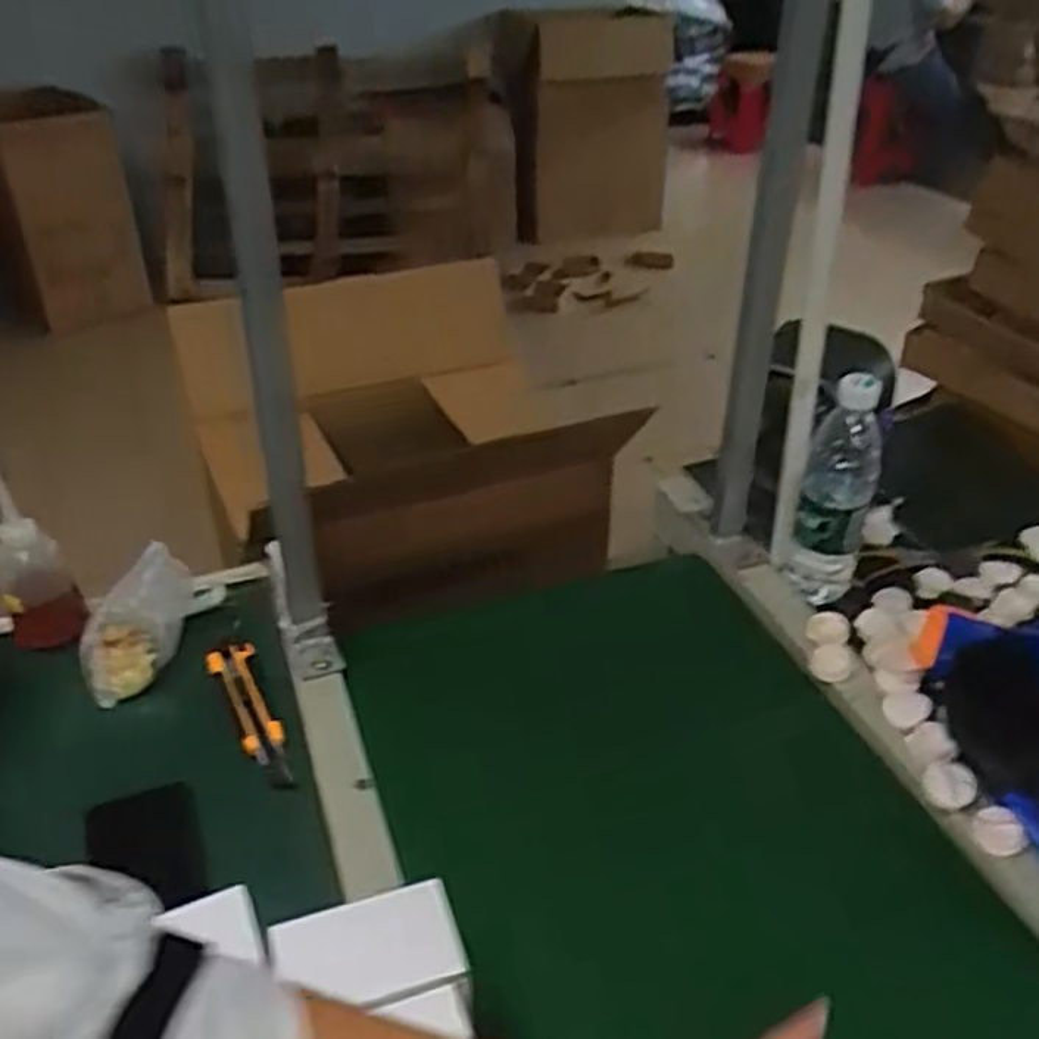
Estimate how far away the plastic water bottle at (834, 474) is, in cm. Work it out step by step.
Edges: (868, 373), (810, 605)
Real span ≈ 22.5 cm
Span in pixels = √((868 − 810)² + (605 − 373)²) = 239 px
Focal length ≈ 980 px
Distance = focal length × real span / span in pixels = 980 × 22.5 / 239 = 92.3 cm
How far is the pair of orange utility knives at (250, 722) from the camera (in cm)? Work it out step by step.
Edges: (226, 643), (278, 787)
Real span ≈ 12.8 cm
Span in pixels = √((278 − 226)² + (787 − 643)²) = 153 px
Distance = focal length × real span / span in pixels = 980 × 12.8 / 153 = 82.0 cm
